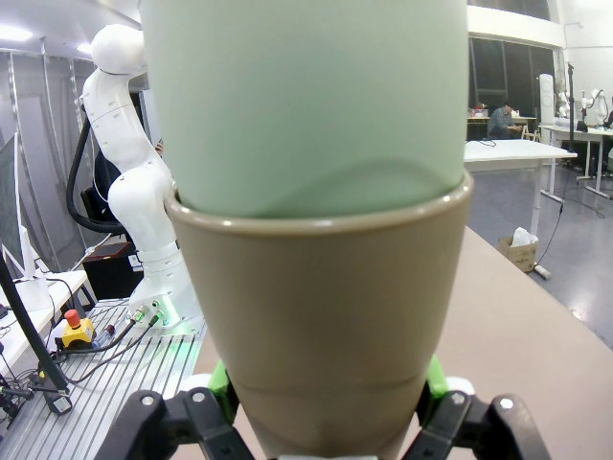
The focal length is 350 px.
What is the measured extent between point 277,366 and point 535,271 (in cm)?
276.0

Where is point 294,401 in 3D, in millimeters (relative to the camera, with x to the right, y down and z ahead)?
(-3, 43, 87)

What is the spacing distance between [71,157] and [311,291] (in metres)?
4.614

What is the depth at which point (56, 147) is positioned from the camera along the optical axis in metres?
3.180

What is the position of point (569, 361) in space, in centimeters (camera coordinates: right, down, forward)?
(36.7, 16.8, 35.8)

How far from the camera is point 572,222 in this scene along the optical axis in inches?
110.41

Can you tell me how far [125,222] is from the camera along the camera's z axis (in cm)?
70.2

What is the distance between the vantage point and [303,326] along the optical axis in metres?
0.072

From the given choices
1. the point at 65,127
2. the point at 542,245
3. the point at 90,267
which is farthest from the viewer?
the point at 65,127

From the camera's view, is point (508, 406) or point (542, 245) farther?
point (542, 245)

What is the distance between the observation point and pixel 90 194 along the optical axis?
2434 millimetres

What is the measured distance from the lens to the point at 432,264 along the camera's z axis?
0.070 metres

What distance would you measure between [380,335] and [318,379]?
0.020 metres

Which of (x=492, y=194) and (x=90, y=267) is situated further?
(x=492, y=194)

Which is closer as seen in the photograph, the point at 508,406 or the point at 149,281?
the point at 508,406

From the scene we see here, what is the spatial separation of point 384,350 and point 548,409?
39.4cm

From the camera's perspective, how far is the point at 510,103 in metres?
5.645

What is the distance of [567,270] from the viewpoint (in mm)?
2085

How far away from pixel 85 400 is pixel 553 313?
91.9 cm

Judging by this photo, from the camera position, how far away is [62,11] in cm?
221.9

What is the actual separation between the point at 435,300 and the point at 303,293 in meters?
0.033

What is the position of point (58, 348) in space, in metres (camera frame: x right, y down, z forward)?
(-0.670, 0.291, 0.729)

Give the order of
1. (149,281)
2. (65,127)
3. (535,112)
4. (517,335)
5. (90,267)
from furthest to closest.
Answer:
1. (535,112)
2. (65,127)
3. (90,267)
4. (149,281)
5. (517,335)
